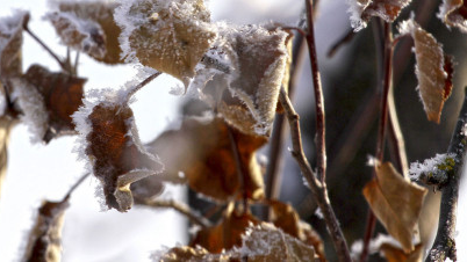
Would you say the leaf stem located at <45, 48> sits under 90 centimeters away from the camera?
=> Yes
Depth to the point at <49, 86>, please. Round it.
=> 44 centimeters
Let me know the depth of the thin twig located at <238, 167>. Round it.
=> 47 centimeters
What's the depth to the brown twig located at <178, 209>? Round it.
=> 51 centimeters
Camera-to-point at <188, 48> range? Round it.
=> 33 centimeters
